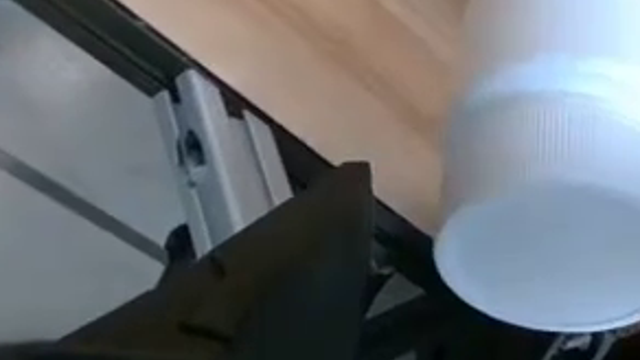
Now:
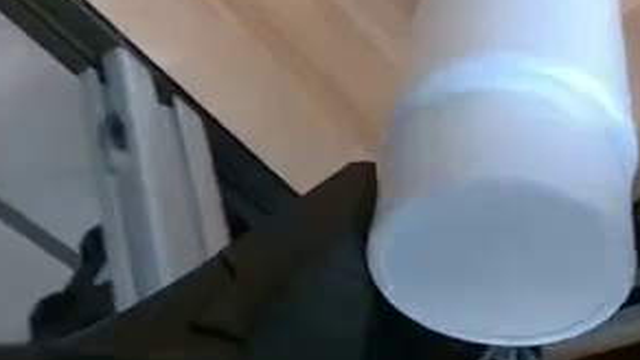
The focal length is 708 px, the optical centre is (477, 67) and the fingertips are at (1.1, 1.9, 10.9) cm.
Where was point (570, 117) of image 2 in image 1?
[620, 113]
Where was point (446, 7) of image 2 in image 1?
[492, 11]
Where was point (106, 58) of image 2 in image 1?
[177, 80]
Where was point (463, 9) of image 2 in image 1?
[509, 13]
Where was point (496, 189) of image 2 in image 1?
[550, 190]
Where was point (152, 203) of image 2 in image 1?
[232, 205]
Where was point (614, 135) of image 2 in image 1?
out of view
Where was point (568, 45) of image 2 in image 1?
[615, 41]
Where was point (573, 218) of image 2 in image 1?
[625, 214]
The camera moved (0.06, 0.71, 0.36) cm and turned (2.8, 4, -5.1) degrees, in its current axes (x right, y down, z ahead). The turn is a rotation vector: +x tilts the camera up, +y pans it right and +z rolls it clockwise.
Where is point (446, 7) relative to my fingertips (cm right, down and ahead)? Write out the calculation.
Same point in image 1: (492, 11)
Lens distortion: small
Without the rotation = (492, 11) rotated by (-2.8, -4, 5.1) degrees = (446, 45)
Shift in y = 45 - 7 = 38 px
Pixels from centre = 45 - 67 = -22 px
Depth = (focal length * move down - pixels from centre * move ahead) / shift = (708 * 0.71 - (-22) * 0.36) / 38 = (502.68 - (-7.92)) / 38 = 510.6 / 38 = 13.4 cm
Right of the camera = (x - centre x) * depth / focal length = (446 - 477) * 13.4 / 708 = -0.6 cm
Down from the camera = (y - centre y) * depth / focal length = (7 - 67) * 13.4 / 708 = -1.1 cm
Offset = (right, down, depth) - fingertips = (-0.6, -1.1, 13.4) - (1.1, 1.9, 10.9) = (-1.7, -3.0, 2.5) cm
Between the fingers? no
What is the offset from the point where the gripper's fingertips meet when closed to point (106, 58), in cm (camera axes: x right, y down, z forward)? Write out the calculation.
Same point in image 1: (177, 80)
Lens distortion: small
Without the rotation = (177, 80) rotated by (-2.8, -4, 5.1) degrees = (115, 86)
Shift in y = 86 - 58 = 28 px
Pixels from centre = 86 - 67 = 19 px
Depth = (focal length * move down - pixels from centre * move ahead) / shift = (708 * 0.71 - 19 * 0.36) / 28 = (502.68 - 6.84) / 28 = 495.84 / 28 = 17.7 cm
Right of the camera = (x - centre x) * depth / focal length = (106 - 477) * 17.7 / 708 = -9.3 cm
Down from the camera = (y - centre y) * depth / focal length = (58 - 67) * 17.7 / 708 = -0.2 cm
Offset = (right, down, depth) - fingertips = (-9.3, -0.2, 17.7) - (1.1, 1.9, 10.9) = (-10.4, -2.1, 6.8) cm
Between the fingers? no
